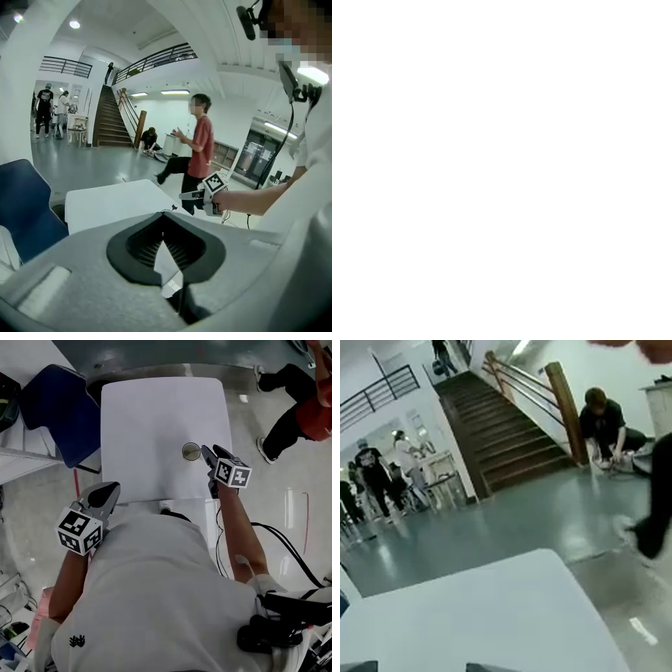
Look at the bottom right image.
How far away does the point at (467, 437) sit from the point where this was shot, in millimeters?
2565 millimeters
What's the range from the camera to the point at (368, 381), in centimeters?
518.1 centimeters
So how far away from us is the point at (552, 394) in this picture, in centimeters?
302.3 centimeters
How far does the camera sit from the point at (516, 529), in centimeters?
175.5 centimeters
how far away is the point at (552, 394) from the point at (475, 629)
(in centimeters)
328.2 centimeters
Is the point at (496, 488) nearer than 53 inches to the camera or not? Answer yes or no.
no
